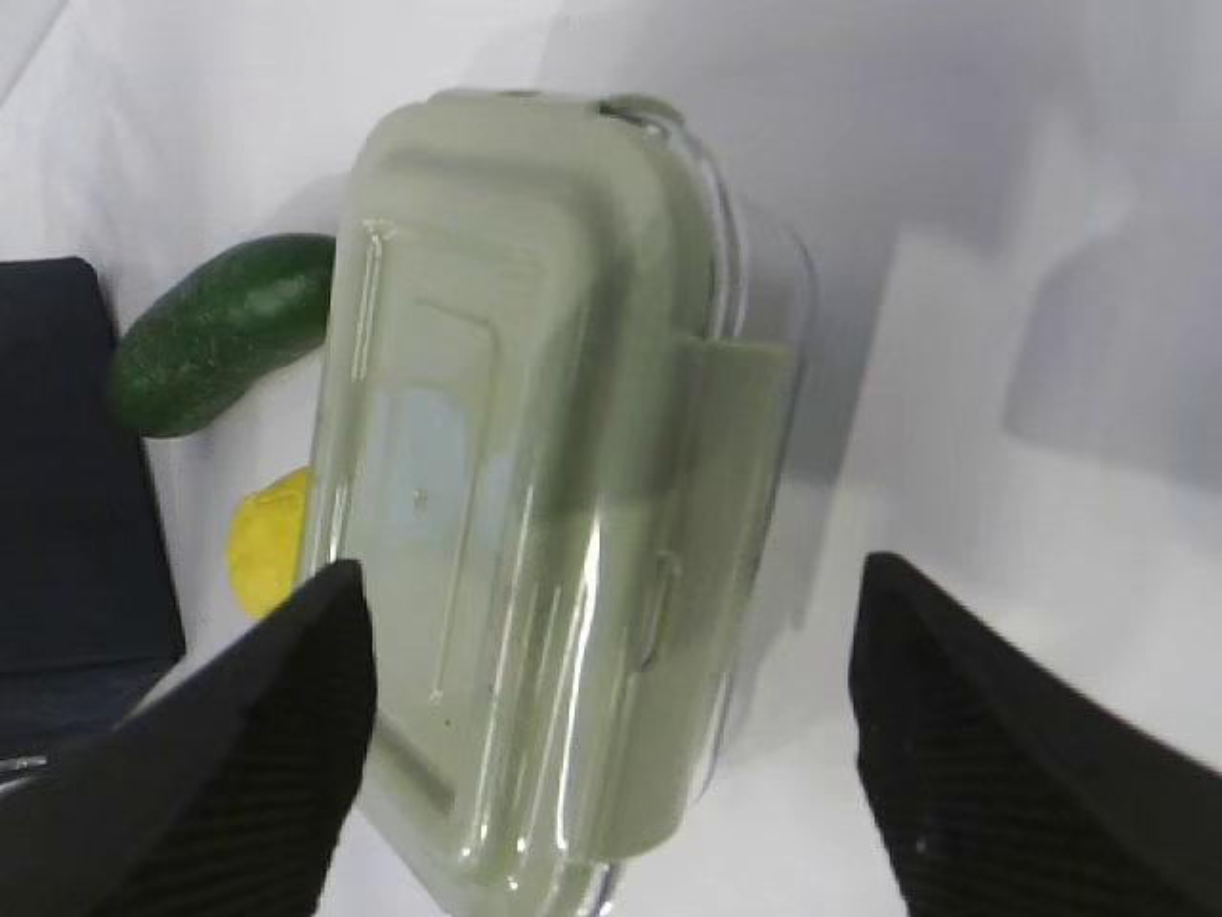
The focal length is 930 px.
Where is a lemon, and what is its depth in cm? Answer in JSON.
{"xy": [264, 530], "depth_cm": 25.1}
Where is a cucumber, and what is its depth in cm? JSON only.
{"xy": [249, 314], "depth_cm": 28.4}
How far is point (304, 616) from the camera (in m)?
0.099
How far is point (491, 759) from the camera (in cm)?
15.0
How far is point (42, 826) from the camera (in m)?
0.065
